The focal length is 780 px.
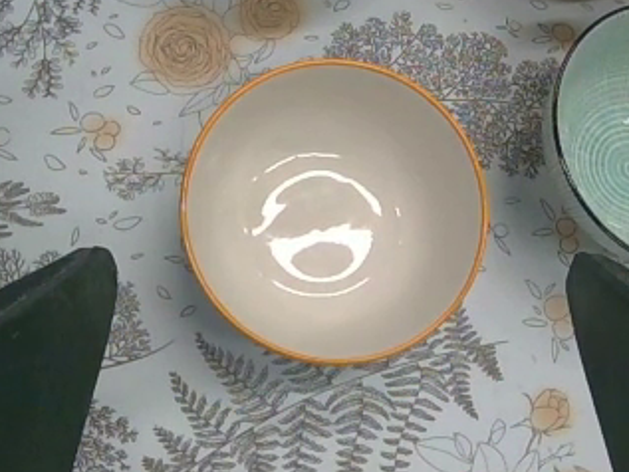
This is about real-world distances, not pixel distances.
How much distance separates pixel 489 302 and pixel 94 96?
0.19 metres

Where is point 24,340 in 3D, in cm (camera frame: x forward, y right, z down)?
(11.4, -4.1, 1.5)

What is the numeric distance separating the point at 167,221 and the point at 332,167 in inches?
2.87

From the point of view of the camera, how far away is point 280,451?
312 mm

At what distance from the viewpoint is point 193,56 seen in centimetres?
33.5

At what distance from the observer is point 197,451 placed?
0.31 m

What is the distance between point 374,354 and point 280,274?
6.6cm

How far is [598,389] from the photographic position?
0.13 m

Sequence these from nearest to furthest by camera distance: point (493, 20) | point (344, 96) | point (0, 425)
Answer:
1. point (0, 425)
2. point (344, 96)
3. point (493, 20)

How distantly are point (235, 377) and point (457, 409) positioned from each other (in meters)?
0.09

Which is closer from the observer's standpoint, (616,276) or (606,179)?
(616,276)

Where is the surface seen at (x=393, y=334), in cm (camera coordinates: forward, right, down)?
(28.9, 2.9, 3.6)

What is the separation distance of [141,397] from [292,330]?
0.06 metres

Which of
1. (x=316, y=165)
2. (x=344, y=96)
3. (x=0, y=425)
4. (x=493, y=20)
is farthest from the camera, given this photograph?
(x=493, y=20)

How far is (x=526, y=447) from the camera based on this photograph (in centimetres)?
32.7

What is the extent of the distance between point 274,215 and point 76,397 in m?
0.20

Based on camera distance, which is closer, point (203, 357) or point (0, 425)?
point (0, 425)

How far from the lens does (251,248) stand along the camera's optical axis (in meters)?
0.32

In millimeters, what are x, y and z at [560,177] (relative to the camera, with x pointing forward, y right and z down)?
(295, 95, -23)

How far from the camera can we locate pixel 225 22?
34.0cm

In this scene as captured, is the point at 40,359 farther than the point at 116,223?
No

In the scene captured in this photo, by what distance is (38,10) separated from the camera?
328 mm

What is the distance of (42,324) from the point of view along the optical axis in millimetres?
119
